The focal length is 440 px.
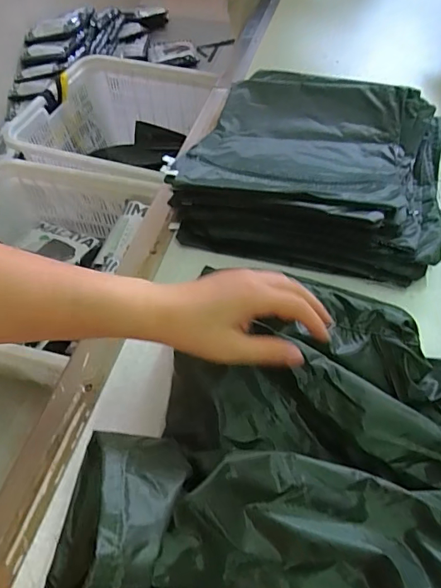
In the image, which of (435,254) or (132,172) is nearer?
(435,254)

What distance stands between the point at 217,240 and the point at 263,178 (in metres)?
0.101

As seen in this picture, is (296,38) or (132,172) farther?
(132,172)

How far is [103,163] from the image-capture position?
1.280 meters

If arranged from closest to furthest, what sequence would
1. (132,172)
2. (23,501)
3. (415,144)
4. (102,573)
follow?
(102,573) → (23,501) → (415,144) → (132,172)

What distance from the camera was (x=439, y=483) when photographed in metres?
0.358

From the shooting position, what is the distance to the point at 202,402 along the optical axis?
0.397 m

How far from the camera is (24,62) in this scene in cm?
187.4

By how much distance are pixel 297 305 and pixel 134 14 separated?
8.191 feet

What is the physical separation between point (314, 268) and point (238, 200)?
0.121 metres

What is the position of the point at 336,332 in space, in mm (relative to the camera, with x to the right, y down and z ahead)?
(111, 37, 421)

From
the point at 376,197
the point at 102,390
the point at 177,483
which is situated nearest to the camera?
the point at 177,483

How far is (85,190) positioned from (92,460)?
1115 mm

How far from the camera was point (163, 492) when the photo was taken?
28.8 centimetres

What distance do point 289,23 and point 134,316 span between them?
2.866 feet

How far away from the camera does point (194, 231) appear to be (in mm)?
550

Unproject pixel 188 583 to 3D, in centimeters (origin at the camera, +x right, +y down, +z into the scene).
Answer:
(-2.2, 19.9, 31.1)

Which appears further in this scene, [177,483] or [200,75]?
[200,75]

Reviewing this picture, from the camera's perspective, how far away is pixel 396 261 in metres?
0.495

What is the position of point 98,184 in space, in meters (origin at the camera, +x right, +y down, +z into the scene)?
(-0.358, -0.322, 1.297)

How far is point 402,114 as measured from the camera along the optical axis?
0.638 metres

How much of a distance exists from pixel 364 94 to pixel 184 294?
1.693 ft

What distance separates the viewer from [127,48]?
2231mm
